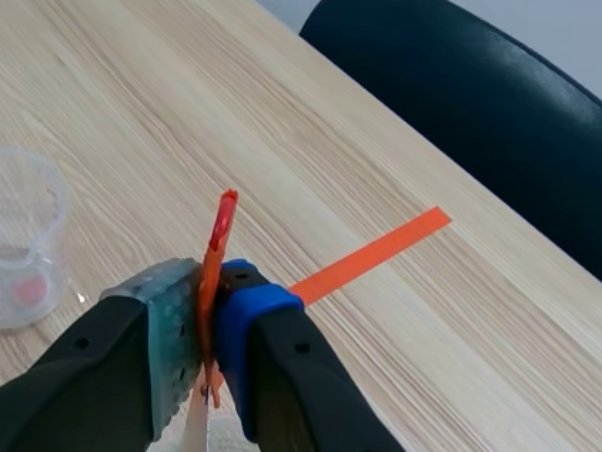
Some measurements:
How much distance separates the camera from the spot at (x=599, y=171)?
[a] 839 millimetres
[b] 2186 millimetres
[c] 519 millimetres
[d] 1354 millimetres
Answer: c
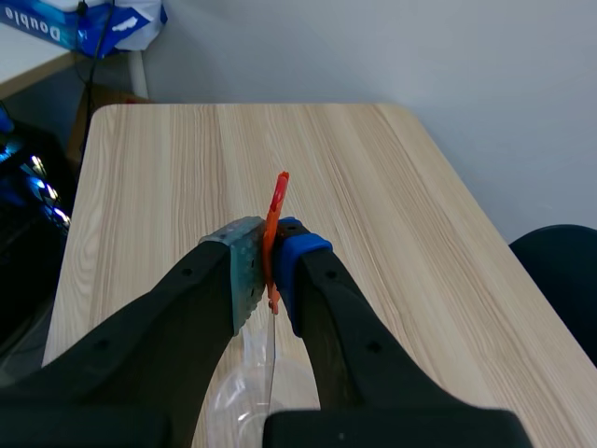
How much distance separates the camera from the spot at (x=328, y=27)?
[a] 695 millimetres
[b] 1429 millimetres
Answer: a
